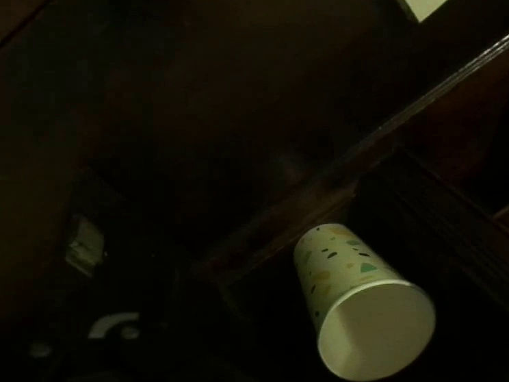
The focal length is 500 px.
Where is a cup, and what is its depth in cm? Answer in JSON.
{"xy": [372, 309], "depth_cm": 34.6}
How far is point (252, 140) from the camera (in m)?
0.396
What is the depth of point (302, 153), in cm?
40.7
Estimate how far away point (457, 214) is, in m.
0.315
